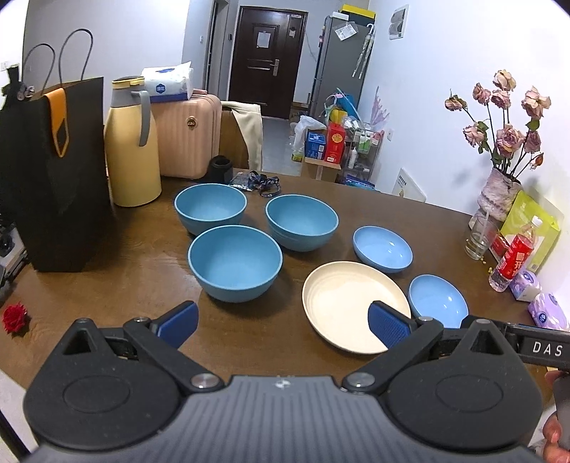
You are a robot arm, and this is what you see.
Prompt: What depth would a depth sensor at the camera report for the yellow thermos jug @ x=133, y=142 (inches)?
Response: around 19.5 inches

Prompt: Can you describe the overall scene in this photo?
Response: A brown table in an indoor room holds several blue bowls and a cream-coloured oval dish, with a tall jug, a case and a vase of flowers around its edges. A black gripper reaches in from the bottom of the view. Behind the table are white walls and a dark door.

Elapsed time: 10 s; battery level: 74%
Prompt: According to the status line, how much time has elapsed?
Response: The elapsed time is 10 s.

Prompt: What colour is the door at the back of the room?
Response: The door is dark brown.

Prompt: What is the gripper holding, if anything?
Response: Nothing that can be seen.

